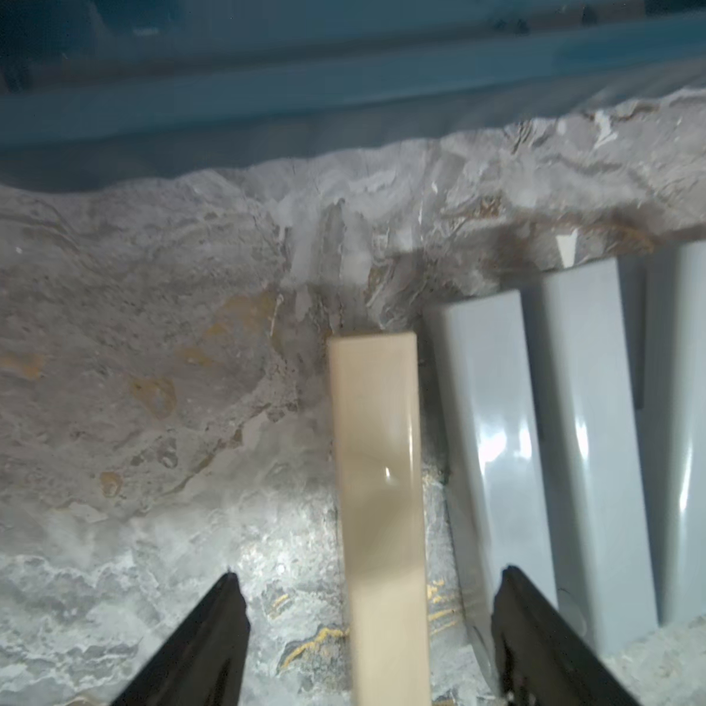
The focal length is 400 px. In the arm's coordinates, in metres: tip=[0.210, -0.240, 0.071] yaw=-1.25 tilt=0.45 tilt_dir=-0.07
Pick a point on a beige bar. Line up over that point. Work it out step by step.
Beige bar: at (375, 398)
Spot straight below the gripper: (357, 532)
Gap right in the picture ~ 0.004 m
Gap up in the picture ~ 0.039 m
Picture right, in the arm's axes = (cos(yaw), sin(yaw)) = (cos(-1.25), sin(-1.25)) = (0.315, -0.949)
Picture up, in the arm's axes = (-sin(yaw), cos(yaw)) = (0.949, 0.315)
Move = gap right * picture right + gap up * picture up = 0.004 * (0.315, -0.949) + 0.039 * (0.949, 0.315) = (0.038, 0.008) m
New position = tip + move = (0.210, -0.240) + (0.038, 0.008) = (0.248, -0.232) m
Distance to move = sqrt(0.038**2 + 0.008**2) = 0.039 m
Lined up before the move (within 0.02 m)? 0.039 >= 0.02, so no
